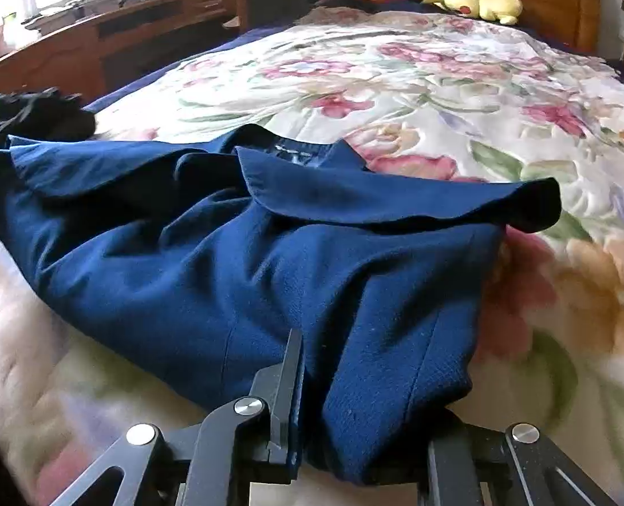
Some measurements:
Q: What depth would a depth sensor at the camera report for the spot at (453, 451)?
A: 6.1 centimeters
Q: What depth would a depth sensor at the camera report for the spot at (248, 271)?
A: 15.6 centimeters
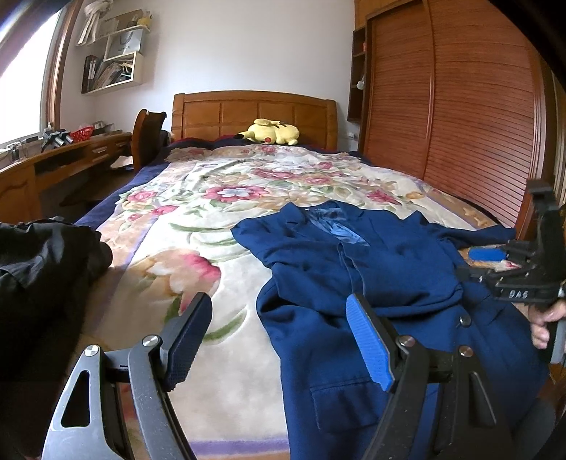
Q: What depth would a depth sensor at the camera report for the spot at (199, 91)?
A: 149.9 centimeters
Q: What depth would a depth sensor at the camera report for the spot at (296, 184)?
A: 82.3 centimeters
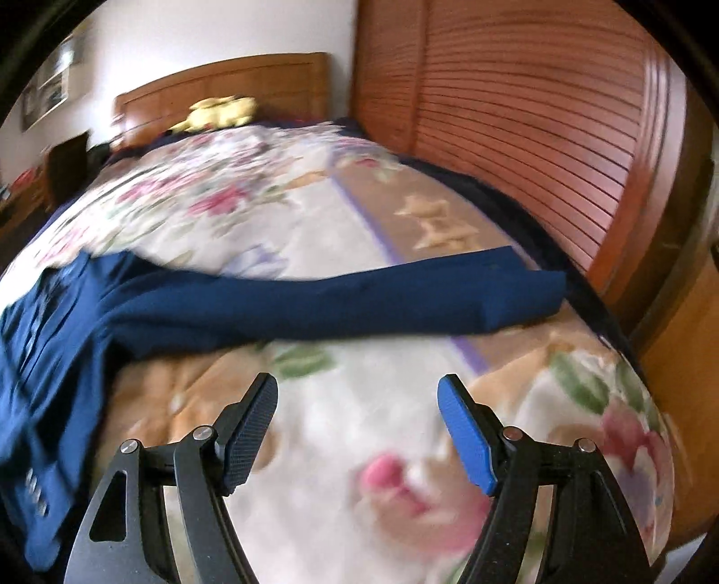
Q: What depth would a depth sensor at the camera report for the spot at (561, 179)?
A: 28.9 centimeters
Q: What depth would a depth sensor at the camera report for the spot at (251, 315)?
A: 19.0 centimeters
